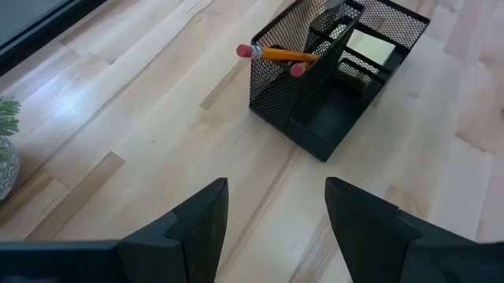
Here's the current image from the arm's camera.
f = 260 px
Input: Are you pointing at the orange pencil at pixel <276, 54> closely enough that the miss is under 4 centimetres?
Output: no
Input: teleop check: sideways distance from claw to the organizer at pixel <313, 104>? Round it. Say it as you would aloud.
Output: right: six centimetres
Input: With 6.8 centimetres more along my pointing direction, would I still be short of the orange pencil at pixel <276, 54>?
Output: yes
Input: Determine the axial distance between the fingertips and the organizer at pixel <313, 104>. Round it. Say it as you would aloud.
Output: twenty centimetres
